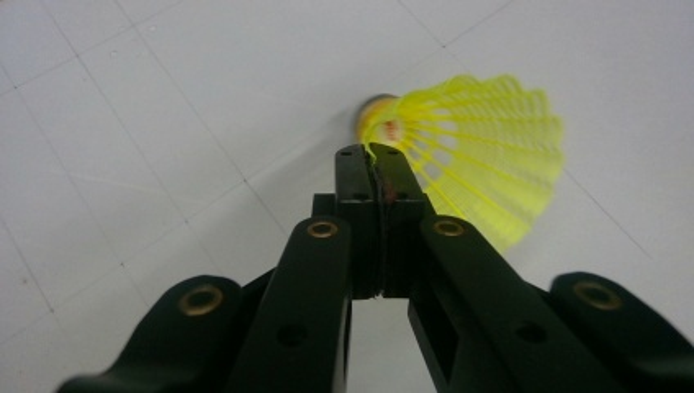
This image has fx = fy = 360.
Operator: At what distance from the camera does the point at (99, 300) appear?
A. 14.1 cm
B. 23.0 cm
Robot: A
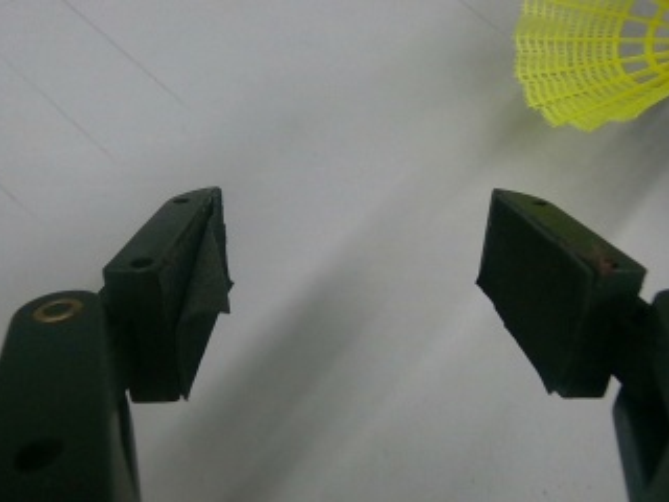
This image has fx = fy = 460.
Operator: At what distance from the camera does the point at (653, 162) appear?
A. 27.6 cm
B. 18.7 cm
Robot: B
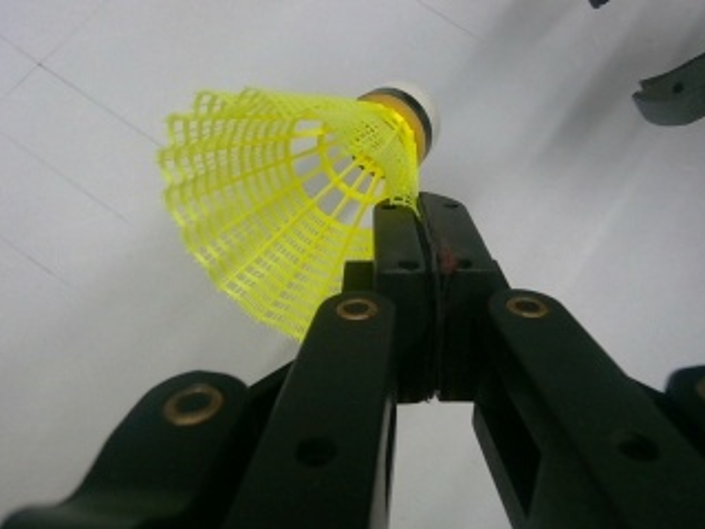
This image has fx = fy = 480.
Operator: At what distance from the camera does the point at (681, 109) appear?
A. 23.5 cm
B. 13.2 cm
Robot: B
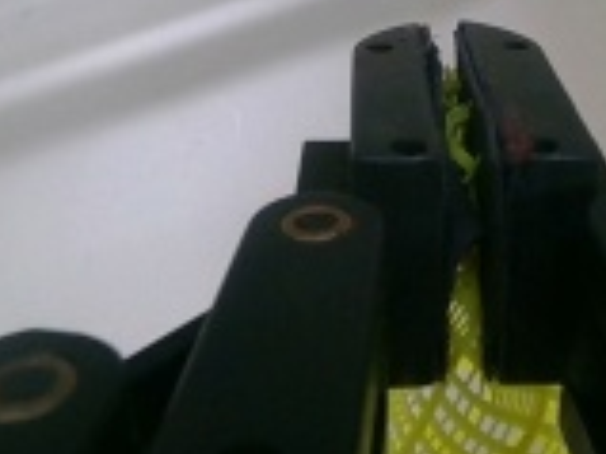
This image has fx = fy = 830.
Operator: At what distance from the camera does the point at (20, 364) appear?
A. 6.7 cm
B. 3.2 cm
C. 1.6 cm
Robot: A
